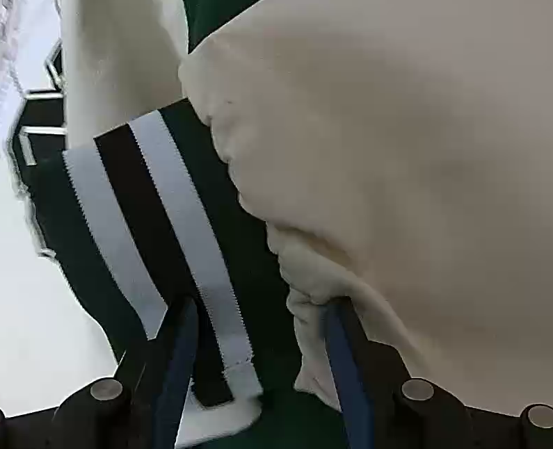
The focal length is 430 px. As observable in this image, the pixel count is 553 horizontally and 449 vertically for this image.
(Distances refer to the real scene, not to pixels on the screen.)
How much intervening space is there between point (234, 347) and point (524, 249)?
8.5cm

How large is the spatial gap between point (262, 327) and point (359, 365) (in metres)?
0.040

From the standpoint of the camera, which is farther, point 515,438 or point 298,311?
point 298,311

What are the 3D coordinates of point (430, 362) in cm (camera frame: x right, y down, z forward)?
(4.3, 3.9, 10.9)

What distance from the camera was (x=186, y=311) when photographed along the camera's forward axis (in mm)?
107

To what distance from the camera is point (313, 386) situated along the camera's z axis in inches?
4.66

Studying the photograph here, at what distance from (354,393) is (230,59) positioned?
0.090 metres

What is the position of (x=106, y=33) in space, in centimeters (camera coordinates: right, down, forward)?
(-5.8, -6.5, 12.5)

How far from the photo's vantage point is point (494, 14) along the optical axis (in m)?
0.091

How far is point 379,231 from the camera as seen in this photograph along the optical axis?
0.362 feet

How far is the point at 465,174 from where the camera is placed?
0.101m

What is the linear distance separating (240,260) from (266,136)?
0.107ft

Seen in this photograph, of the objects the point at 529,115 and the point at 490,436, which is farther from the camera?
the point at 529,115

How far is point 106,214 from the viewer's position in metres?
0.104

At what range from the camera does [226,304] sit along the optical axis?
11.4cm

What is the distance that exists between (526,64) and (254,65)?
0.074 metres

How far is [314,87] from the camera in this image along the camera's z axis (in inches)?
4.31

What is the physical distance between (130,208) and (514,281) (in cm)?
10.3

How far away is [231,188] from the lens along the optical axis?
0.107m

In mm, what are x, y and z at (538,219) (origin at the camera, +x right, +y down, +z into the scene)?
(68, 0, 94)
